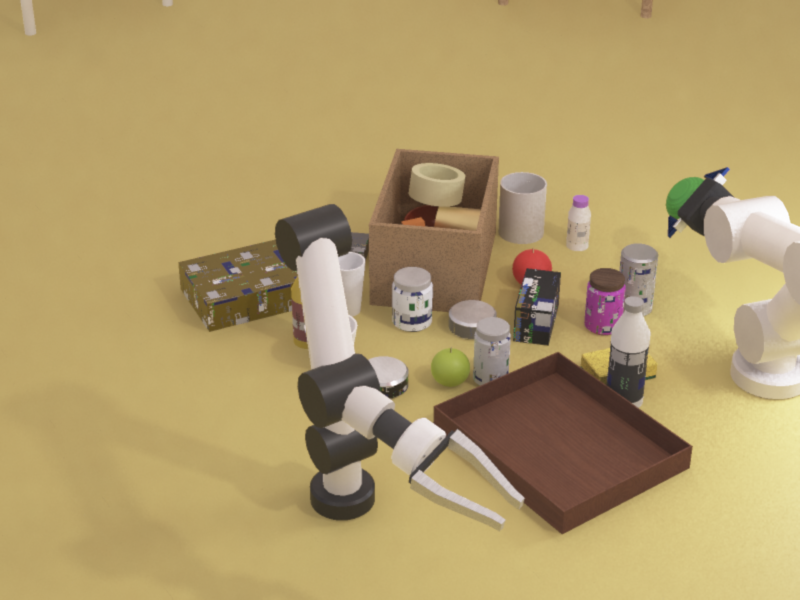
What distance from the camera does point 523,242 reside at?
2.92 m

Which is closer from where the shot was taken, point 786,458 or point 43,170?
point 786,458

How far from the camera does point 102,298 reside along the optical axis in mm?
2747

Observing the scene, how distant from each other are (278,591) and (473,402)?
515 millimetres

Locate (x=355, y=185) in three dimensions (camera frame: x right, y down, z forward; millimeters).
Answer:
(-93, -240, 3118)

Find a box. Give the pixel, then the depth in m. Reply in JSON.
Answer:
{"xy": [537, 307], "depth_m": 2.591}

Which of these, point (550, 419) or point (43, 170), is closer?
point (550, 419)

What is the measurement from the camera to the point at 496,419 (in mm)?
2437

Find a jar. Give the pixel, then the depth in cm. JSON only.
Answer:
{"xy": [412, 299], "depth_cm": 261.2}

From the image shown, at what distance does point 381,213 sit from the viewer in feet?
8.89

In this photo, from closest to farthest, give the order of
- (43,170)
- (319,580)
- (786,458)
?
1. (319,580)
2. (786,458)
3. (43,170)

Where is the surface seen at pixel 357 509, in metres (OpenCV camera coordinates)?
(-0.063, 0.313, 2.222)

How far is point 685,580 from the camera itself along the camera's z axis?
2126 millimetres

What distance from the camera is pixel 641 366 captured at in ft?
7.94

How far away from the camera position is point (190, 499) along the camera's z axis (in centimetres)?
227.1

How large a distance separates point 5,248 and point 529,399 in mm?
1100

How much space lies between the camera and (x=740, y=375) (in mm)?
2502

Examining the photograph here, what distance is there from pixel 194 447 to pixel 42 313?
0.50 metres

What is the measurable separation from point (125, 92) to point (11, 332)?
3.313ft
